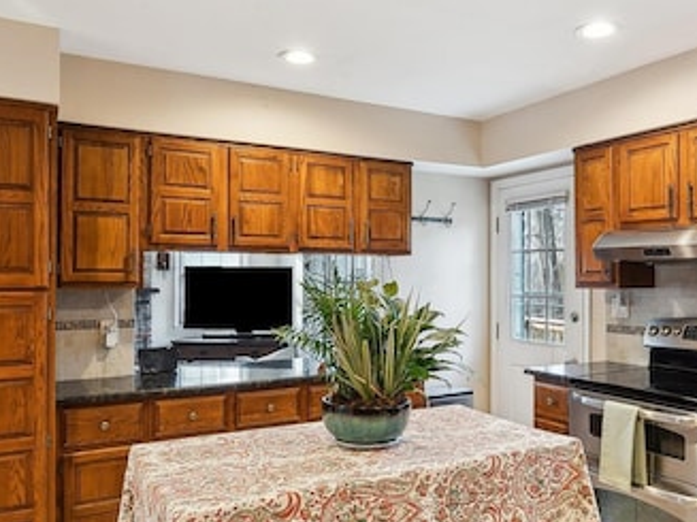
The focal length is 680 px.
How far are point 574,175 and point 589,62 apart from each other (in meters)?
0.77

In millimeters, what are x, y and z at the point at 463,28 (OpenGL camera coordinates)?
(517, 1027, -2966)

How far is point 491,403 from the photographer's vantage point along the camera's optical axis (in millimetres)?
5189

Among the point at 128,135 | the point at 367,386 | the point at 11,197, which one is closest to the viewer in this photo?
the point at 367,386

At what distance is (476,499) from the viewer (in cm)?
176

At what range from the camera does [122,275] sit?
3569 millimetres

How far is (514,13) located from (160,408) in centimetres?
245

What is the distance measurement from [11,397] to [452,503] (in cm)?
215

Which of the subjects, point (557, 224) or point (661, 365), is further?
point (557, 224)

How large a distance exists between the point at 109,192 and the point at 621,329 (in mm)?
2907

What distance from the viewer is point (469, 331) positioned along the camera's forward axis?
5190mm

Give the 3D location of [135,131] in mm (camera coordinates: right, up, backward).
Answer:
(-1079, 670, -3647)

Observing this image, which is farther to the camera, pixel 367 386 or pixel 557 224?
pixel 557 224

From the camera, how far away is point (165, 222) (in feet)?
12.2

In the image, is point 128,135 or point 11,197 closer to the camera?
point 11,197

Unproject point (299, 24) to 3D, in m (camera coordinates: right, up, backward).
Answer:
(-0.20, 1.03, -3.00)

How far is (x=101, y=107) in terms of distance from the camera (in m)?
3.59

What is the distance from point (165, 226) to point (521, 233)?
2.56 meters

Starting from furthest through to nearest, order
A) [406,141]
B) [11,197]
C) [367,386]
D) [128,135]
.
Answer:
[406,141], [128,135], [11,197], [367,386]

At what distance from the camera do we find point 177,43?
10.9ft

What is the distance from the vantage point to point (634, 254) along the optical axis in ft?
10.7

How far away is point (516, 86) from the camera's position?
3.82 meters

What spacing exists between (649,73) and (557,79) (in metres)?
0.50
